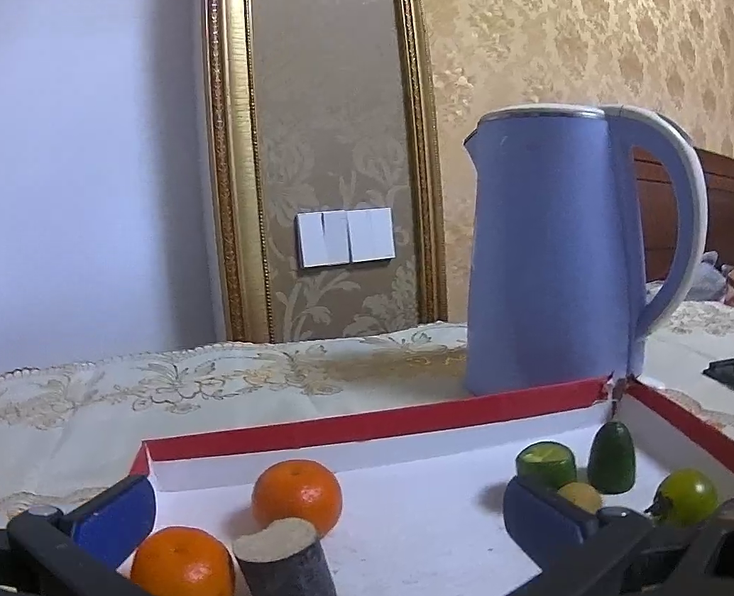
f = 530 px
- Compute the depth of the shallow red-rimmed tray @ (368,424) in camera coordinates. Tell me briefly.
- The camera is 31.1 centimeters from the shallow red-rimmed tray @ (368,424).
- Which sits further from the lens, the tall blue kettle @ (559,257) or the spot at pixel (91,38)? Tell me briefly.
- My answer is the spot at pixel (91,38).
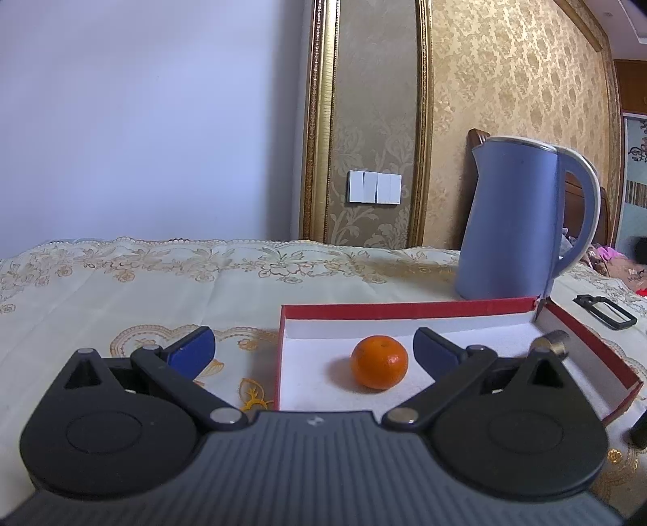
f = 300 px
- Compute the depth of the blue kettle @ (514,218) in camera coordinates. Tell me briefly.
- The camera is 31.9 centimeters from the blue kettle @ (514,218).
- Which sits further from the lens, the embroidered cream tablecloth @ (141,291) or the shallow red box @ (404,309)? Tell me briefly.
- My answer is the embroidered cream tablecloth.
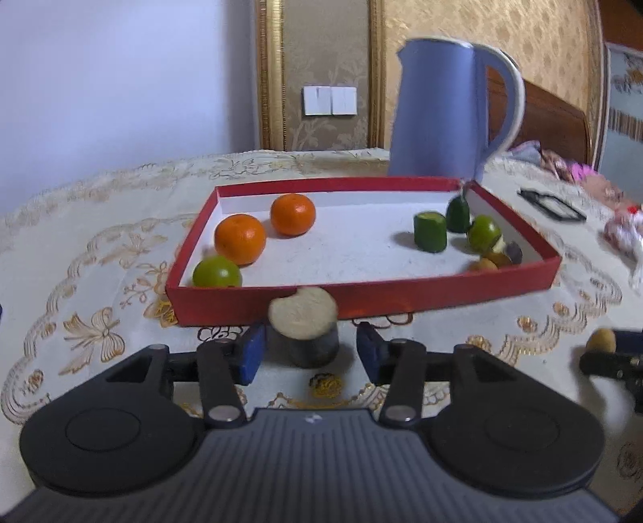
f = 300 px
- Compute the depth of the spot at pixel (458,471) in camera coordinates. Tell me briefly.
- The camera is 4.0 centimeters from the spot at pixel (458,471).
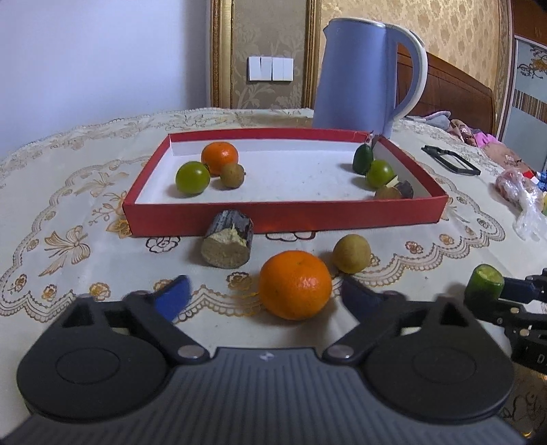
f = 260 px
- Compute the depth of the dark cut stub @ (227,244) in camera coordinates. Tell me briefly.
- The camera is 16.9 centimeters from the dark cut stub @ (227,244).
